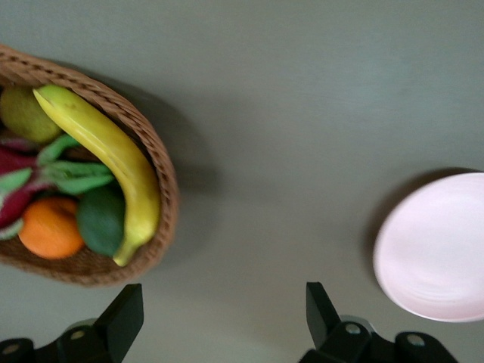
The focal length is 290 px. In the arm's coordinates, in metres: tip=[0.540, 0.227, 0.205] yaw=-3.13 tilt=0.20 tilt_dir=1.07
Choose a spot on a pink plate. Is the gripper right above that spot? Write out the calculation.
Pink plate: at (439, 249)
Going straight down, the gripper lands at: (249, 183)
Gap right in the picture ≈ 0.236 m
Gap up in the picture ≈ -0.080 m
Picture right, in the arm's axes = (cos(yaw), sin(yaw)) = (cos(-3.13), sin(-3.13)) = (-1.000, -0.012)
Picture up, in the arm's axes = (-sin(yaw), cos(yaw)) = (0.012, -1.000)
Move = gap right × picture right + gap up × picture up = 0.236 × (-1.000, -0.012) + (-0.080) × (0.012, -1.000) = (-0.237, 0.077) m
Target = tip + move = (0.540, 0.227) + (-0.237, 0.077) = (0.303, 0.304) m
Length of the move = √((-0.237)² + 0.077²) = 0.249 m
Lined up (within 0.02 m)? 0.249 ≥ 0.02, so no
